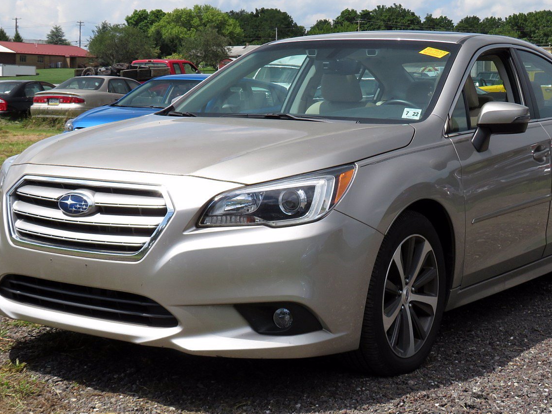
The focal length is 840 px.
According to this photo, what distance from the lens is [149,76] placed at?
26442mm

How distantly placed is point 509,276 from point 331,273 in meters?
1.81

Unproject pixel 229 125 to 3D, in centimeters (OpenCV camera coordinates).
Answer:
(-24, -42, 425)

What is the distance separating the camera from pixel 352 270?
3.50 metres

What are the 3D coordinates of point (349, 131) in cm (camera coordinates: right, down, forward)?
(35, -36, 399)

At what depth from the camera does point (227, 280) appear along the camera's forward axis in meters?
3.36

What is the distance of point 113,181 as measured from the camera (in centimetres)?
349

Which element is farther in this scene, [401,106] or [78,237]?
[401,106]

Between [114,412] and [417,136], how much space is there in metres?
1.88

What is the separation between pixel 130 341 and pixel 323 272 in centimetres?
85

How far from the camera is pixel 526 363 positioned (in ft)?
13.6

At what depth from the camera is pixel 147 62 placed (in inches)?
1329

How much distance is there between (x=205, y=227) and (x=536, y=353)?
6.55ft

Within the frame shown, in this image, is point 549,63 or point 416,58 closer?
point 416,58

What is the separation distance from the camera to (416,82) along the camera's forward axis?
4.51m

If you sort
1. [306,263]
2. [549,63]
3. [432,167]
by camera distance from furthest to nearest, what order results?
[549,63], [432,167], [306,263]

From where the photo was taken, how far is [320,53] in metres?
4.98

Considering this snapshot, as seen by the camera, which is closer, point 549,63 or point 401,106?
point 401,106

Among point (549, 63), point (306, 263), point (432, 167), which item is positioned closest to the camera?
point (306, 263)

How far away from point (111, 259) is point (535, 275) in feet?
9.40

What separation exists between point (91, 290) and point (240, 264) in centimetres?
70

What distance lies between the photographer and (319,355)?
3.51m

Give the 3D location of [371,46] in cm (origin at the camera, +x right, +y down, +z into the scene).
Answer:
(56, -94, 485)
